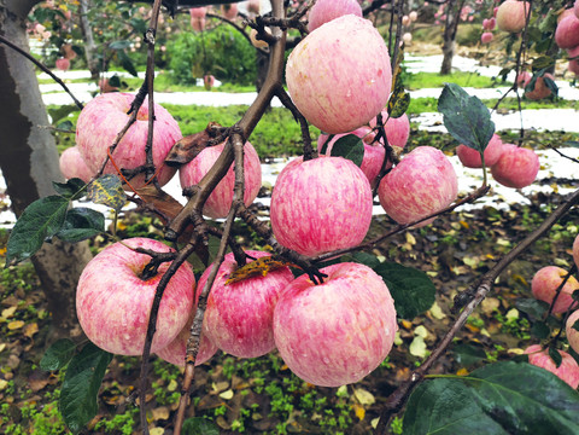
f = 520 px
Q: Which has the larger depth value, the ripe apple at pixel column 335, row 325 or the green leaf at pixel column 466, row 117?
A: The green leaf is further away.
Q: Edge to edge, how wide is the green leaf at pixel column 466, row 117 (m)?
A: Around 0.039m, I'd say.
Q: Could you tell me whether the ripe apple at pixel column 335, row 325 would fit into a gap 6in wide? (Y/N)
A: Y
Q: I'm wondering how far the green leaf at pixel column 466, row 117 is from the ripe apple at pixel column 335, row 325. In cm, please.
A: Looks like 22.1cm.
